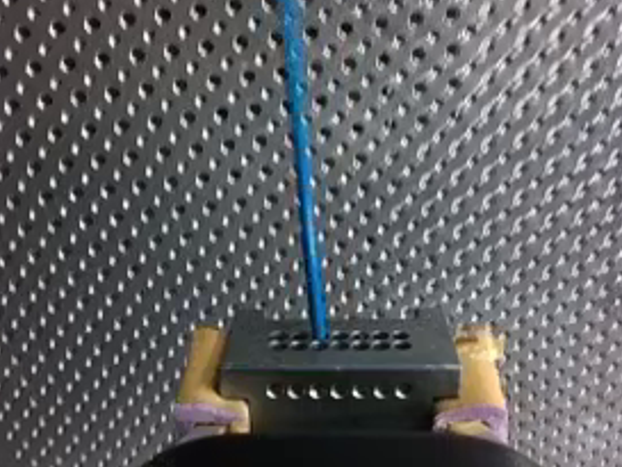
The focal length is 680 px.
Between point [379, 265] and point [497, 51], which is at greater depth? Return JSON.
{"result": "point [379, 265]"}
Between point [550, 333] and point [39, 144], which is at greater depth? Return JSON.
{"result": "point [550, 333]"}
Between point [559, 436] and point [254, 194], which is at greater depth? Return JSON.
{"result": "point [559, 436]"}
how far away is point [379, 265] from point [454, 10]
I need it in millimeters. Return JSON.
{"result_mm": 169}
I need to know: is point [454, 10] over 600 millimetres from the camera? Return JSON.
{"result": false}
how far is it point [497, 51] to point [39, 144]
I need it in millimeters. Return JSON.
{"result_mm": 278}
